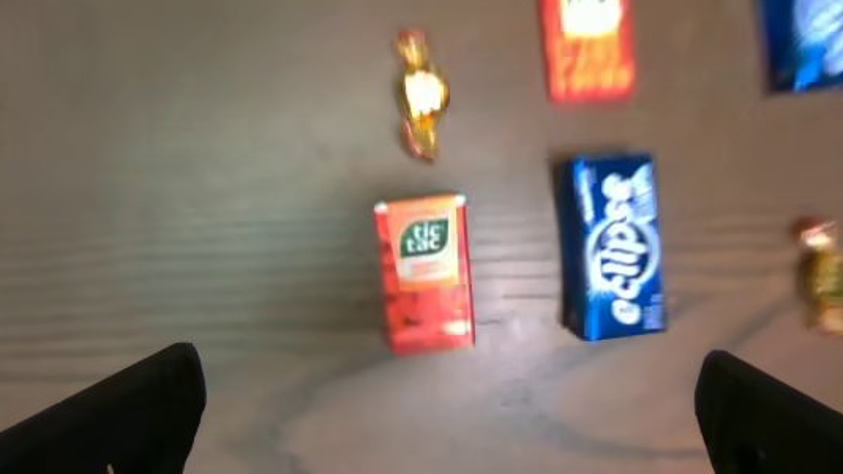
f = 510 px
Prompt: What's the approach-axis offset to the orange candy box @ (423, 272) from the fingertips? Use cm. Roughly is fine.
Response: 10 centimetres more.

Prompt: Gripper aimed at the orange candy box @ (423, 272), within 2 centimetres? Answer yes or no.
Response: no

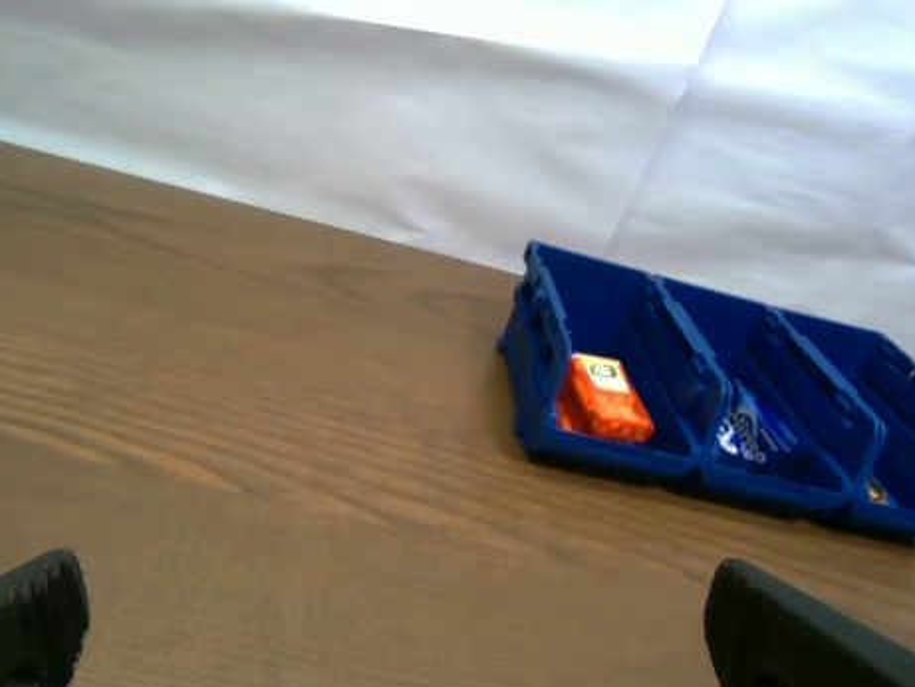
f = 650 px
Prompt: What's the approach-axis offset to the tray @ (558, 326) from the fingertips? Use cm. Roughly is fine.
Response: 28 centimetres more.

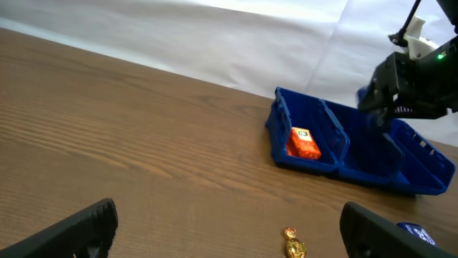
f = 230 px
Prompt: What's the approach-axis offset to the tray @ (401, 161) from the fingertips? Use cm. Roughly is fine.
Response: 26 centimetres more.

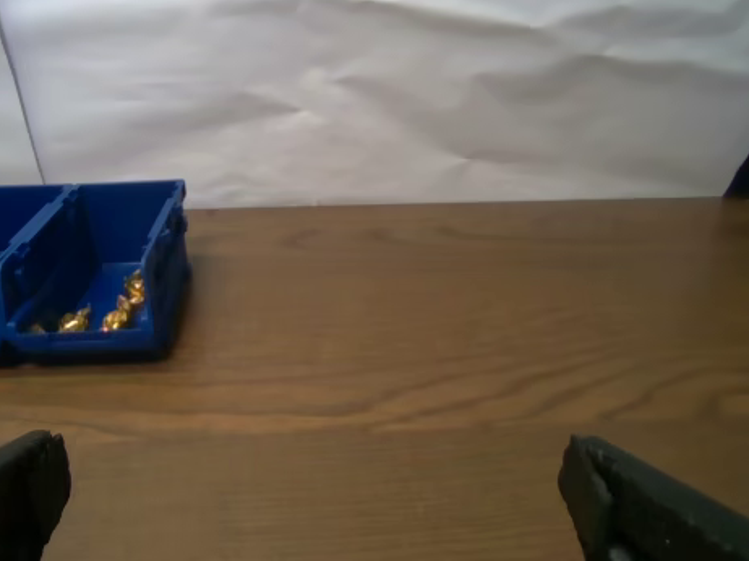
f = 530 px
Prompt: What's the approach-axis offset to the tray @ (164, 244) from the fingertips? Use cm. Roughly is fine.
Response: 28 centimetres more.

